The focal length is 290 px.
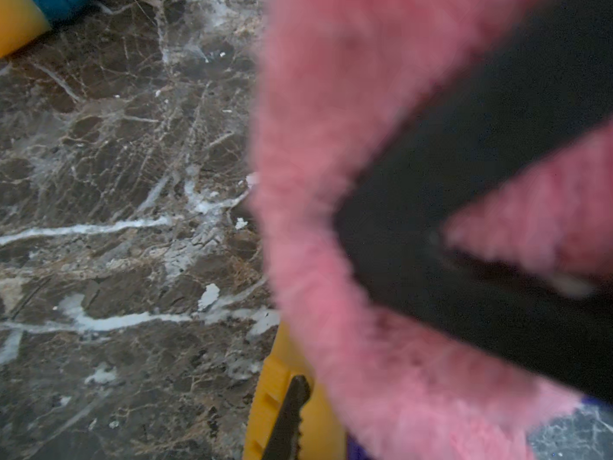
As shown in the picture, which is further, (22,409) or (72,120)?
(72,120)

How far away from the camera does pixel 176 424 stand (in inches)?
5.26

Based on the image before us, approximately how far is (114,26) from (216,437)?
204 millimetres

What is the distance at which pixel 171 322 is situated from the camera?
14.1cm

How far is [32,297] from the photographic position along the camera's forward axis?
14.3cm

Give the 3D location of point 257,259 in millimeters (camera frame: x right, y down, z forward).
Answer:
(-23, 13, 146)

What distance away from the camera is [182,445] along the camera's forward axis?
5.20 inches

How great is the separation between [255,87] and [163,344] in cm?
13.0

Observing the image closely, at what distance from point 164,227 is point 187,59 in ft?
0.287

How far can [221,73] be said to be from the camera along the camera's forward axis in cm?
16.3

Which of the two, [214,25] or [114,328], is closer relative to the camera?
[114,328]

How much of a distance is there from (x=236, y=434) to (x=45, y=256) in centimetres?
11.7

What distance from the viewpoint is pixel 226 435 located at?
0.435ft

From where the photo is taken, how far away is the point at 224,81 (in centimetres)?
16.2

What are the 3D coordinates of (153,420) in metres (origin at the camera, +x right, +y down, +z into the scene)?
(-0.066, 0.078, 0.134)

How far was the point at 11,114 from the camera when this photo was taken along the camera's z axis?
0.519 feet

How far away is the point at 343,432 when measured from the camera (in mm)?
60

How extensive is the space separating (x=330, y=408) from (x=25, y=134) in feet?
0.626

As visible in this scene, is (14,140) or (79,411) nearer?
(79,411)

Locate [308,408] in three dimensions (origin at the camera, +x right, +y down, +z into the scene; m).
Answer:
(0.001, 0.038, 0.068)
